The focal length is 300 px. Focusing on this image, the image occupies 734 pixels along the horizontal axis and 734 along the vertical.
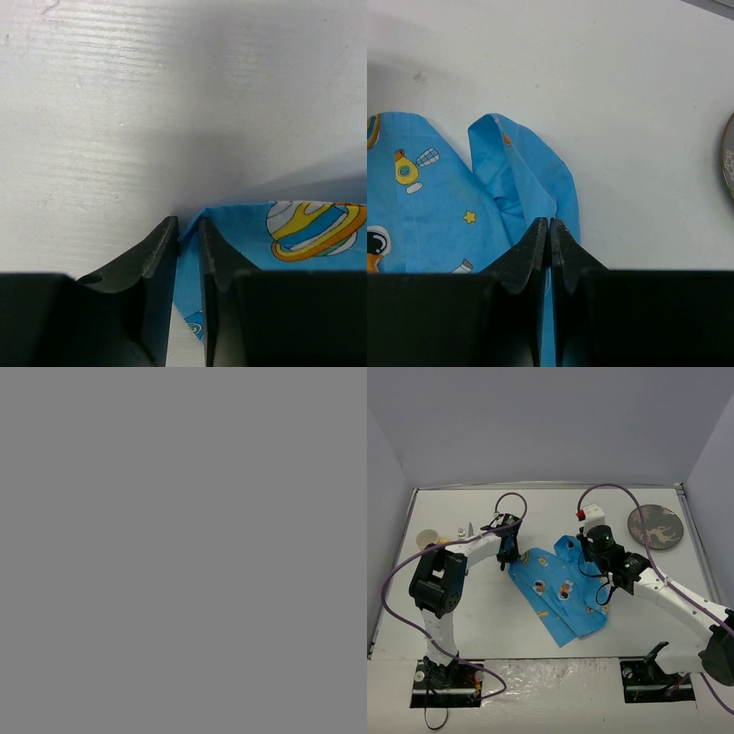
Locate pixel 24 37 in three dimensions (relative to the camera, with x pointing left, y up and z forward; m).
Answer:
(0.060, 0.055, 0.116)

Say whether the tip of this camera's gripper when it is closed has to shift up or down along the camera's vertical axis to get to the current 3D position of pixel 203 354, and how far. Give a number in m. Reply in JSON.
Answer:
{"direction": "down", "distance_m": 0.086}

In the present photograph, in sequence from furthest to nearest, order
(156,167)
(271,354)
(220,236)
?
1. (156,167)
2. (220,236)
3. (271,354)

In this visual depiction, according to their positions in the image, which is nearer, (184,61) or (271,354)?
(271,354)

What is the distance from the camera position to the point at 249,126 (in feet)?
0.416

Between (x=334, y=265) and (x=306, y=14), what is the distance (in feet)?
0.356

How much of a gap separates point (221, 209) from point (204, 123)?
4.0cm

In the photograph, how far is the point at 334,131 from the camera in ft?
0.416

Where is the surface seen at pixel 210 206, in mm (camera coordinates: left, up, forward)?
(-13, -11, 141)

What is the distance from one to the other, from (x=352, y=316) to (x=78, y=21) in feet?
0.411

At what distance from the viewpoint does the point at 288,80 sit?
0.119 m

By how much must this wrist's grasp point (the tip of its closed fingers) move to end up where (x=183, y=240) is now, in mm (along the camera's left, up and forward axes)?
(3, -9, -5)

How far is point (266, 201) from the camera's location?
0.135 meters

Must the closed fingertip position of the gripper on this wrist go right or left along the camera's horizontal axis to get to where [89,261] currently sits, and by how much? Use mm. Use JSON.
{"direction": "left", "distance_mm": 51}

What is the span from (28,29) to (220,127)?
82 millimetres

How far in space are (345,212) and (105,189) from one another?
0.350 feet

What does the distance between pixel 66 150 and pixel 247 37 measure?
88 millimetres

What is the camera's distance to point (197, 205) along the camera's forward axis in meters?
0.141

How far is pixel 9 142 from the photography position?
132 mm

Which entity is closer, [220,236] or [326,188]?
[220,236]

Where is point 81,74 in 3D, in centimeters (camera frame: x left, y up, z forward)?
(4.0, 4.3, 12.1)

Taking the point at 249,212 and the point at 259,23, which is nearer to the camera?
the point at 259,23

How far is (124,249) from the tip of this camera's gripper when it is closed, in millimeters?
35

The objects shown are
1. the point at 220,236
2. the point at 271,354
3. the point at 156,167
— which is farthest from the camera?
the point at 156,167

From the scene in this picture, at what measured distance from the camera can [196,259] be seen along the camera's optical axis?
14.7cm

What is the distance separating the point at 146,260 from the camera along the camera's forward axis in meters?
0.089

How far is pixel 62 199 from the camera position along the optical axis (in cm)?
14.2
